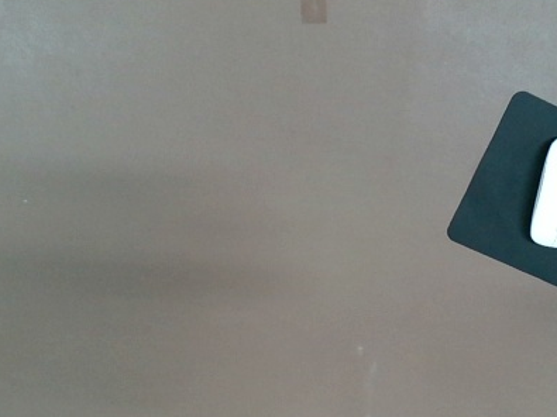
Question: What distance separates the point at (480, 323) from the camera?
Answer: Roughly 56.5 cm

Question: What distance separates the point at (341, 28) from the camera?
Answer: Roughly 51.9 cm

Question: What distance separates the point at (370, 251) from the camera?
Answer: Roughly 56.0 cm

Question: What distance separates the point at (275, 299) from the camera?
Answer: Roughly 58.0 cm

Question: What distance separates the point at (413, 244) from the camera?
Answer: Roughly 55.4 cm

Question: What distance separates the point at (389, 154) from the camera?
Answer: Roughly 53.8 cm

